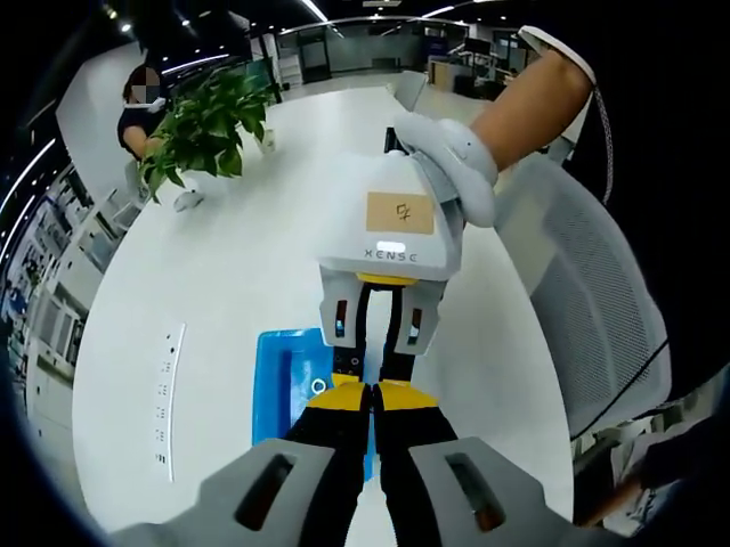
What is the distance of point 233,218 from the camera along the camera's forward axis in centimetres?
48.5

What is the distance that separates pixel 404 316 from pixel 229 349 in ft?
0.92

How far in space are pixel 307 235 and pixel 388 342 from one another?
1.009 ft

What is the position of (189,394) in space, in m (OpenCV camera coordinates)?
(-0.271, 0.182, 0.252)

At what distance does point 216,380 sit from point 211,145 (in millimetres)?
482

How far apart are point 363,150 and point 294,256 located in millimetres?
397

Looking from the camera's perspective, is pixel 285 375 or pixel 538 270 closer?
pixel 285 375

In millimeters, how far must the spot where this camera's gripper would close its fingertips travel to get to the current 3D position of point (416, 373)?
171

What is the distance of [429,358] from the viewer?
27.6 cm

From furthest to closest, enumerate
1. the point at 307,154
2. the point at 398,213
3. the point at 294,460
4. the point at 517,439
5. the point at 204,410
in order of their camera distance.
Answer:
the point at 307,154 → the point at 204,410 → the point at 517,439 → the point at 398,213 → the point at 294,460

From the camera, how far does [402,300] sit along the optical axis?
6.21 inches

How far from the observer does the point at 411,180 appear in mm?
88

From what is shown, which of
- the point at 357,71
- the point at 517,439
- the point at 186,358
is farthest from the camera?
the point at 357,71

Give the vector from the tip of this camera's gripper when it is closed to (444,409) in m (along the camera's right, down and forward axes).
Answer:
(0.082, 0.097, 0.121)

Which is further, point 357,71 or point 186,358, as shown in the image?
point 357,71

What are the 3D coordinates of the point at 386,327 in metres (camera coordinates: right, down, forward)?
(0.021, 0.069, 0.307)

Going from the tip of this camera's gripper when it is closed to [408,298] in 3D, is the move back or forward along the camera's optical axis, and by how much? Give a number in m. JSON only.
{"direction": "forward", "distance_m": 0.041}

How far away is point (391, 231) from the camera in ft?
0.28

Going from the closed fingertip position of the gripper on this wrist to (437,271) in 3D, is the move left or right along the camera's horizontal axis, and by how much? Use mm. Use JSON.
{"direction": "right", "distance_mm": 22}

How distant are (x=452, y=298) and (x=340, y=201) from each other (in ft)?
0.89

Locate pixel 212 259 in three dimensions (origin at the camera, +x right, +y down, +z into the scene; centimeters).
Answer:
(-31.8, -3.1, 41.2)

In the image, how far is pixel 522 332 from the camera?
0.913 feet

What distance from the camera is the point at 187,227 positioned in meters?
0.50

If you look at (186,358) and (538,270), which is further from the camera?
(538,270)

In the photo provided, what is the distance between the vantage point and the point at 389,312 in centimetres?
32.0

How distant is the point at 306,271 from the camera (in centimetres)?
37.2
